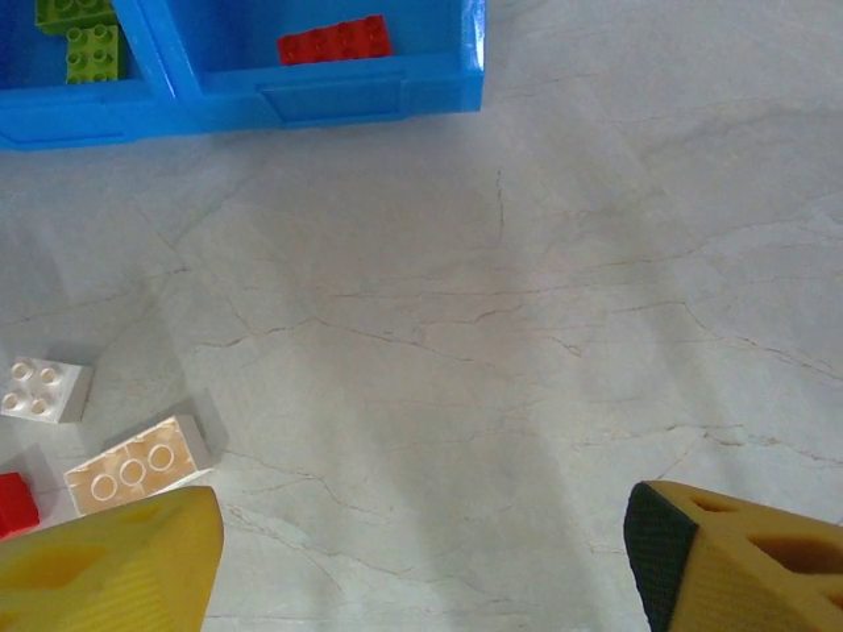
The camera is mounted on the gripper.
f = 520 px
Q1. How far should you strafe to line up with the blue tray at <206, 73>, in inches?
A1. Looks like 4.2 in left.

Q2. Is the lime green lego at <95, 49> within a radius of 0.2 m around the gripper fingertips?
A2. No

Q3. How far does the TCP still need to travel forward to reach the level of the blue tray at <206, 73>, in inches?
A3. Still 8.6 in.

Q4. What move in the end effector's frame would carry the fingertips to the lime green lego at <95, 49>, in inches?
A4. You'd move 7.8 in left, 3.2 in up and 11.2 in forward.

